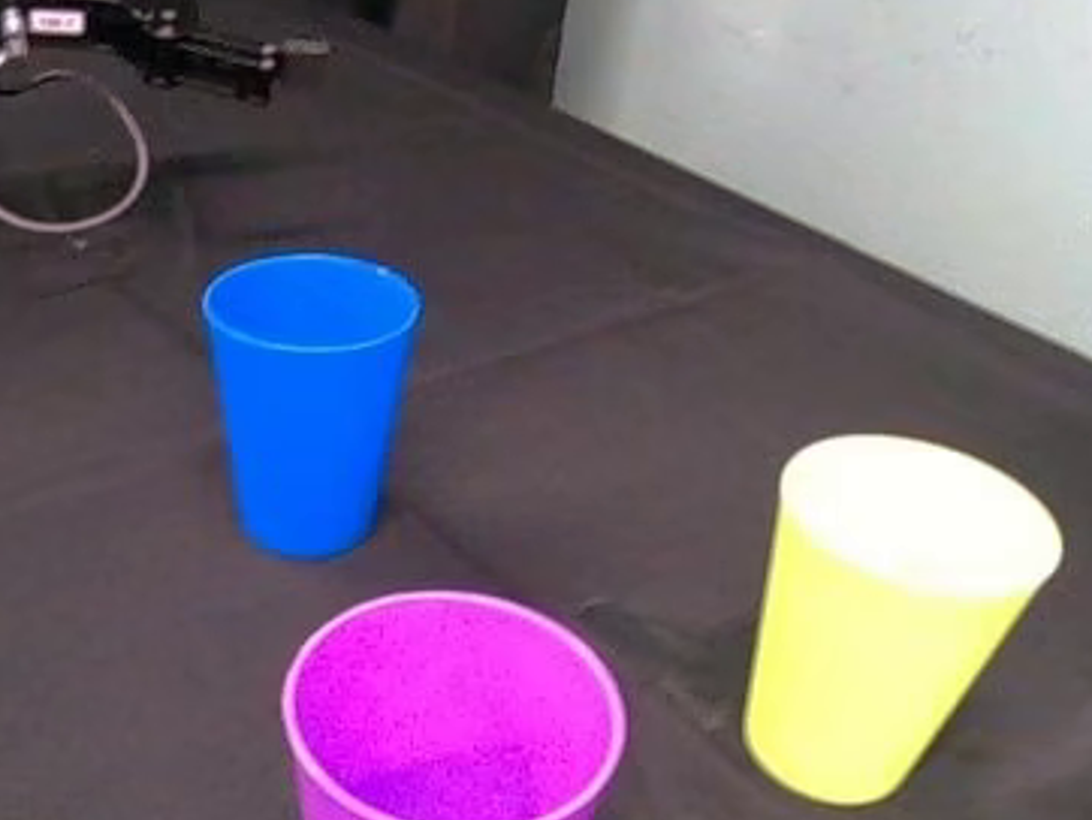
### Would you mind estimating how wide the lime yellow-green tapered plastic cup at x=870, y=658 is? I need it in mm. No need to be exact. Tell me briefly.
The lime yellow-green tapered plastic cup at x=870, y=658 measures 56mm across.

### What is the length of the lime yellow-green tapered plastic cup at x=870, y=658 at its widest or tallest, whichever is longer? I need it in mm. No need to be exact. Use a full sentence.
The object referred to as the lime yellow-green tapered plastic cup at x=870, y=658 is roughly 96mm long.

